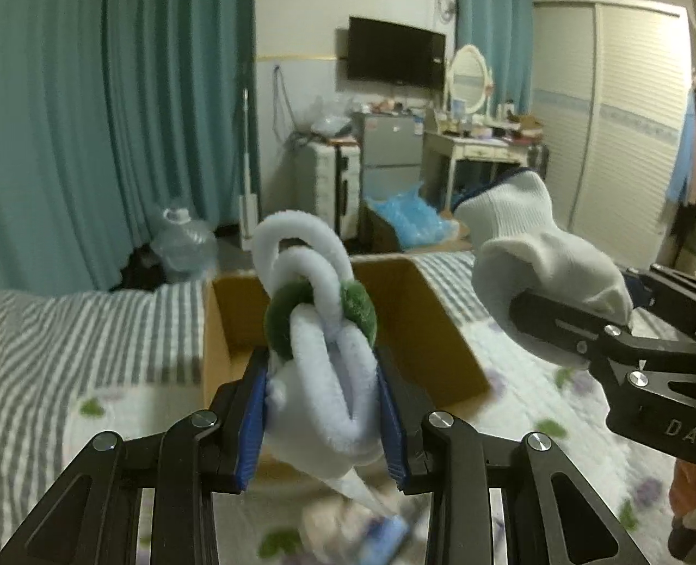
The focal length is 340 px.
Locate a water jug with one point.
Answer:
(183, 237)

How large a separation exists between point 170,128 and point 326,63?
1.01 m

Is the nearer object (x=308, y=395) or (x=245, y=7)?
(x=308, y=395)

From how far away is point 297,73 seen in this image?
5.548 feet

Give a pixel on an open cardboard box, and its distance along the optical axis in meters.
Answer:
(410, 297), 0.354 meters

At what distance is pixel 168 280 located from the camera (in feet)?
4.72

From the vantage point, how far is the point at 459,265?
22.15 inches

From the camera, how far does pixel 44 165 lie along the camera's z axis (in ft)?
2.53

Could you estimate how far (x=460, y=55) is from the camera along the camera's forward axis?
73.46 inches

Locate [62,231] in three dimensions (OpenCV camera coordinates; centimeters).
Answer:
(-108.4, -18.9, 93.0)

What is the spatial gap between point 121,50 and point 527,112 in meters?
2.98

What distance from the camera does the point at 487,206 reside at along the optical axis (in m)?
0.16

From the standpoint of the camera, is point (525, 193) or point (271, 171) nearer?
point (525, 193)

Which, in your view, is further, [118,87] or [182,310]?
[118,87]

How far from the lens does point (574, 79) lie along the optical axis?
1778 millimetres

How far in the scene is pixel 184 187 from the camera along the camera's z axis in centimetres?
183.2

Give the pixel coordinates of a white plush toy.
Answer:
(316, 340)

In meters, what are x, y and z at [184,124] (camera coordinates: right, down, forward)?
(-0.956, -0.937, 1.663)

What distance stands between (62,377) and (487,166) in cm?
267.8

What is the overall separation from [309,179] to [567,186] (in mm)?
1998

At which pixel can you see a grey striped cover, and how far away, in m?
[50,340], 0.320 m
